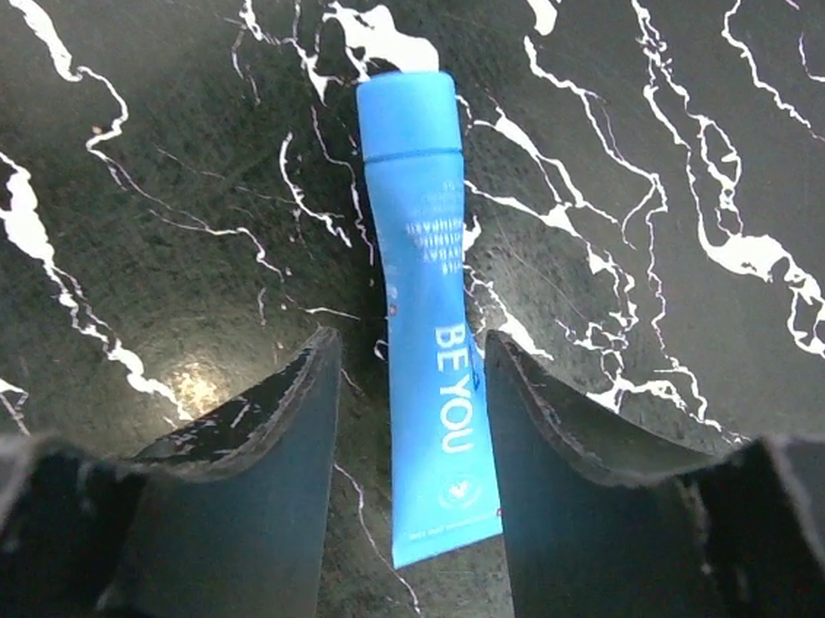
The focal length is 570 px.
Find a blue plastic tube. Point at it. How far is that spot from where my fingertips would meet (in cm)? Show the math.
Where the fingertips would meet: pixel (415, 349), depth ≈ 14.9 cm
Blue plastic tube: pixel (443, 486), depth ≈ 17.2 cm
Ahead = object depth - fingertip depth = 17.2 - 14.9 = 2.3 cm
Right of the fingertips ≈ 0.8 cm
Down from the fingertips ≈ 4.4 cm
Total distance = √(ahead² + right² + down²) = √(2.3² + 0.8² + 4.4²) = 5.0 cm
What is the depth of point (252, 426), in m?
0.086
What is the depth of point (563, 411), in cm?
9.2
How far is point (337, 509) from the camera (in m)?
0.196
